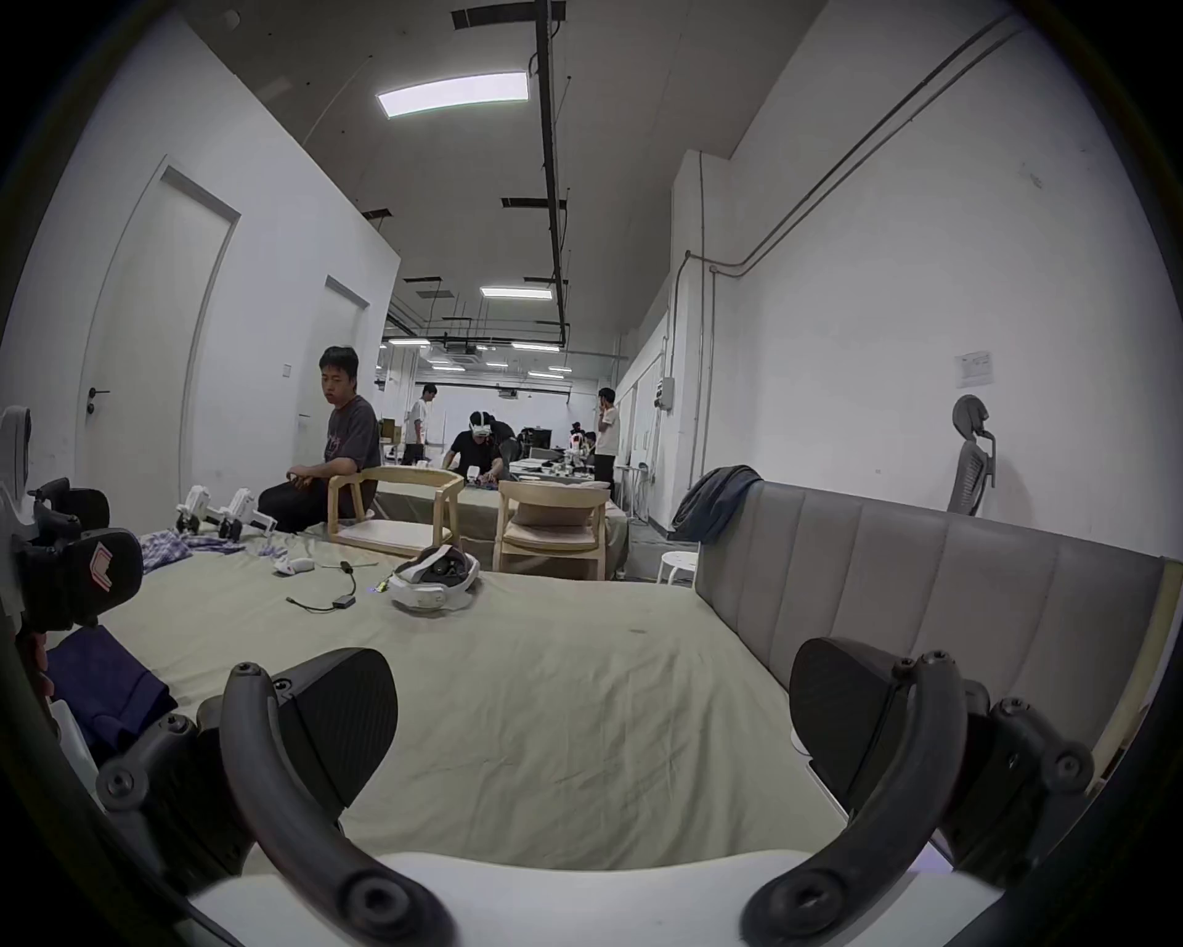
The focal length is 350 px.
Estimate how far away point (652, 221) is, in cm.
508.2
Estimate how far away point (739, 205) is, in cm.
328.4
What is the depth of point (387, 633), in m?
0.585
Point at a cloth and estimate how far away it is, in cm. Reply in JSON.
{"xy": [708, 504], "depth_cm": 87.1}
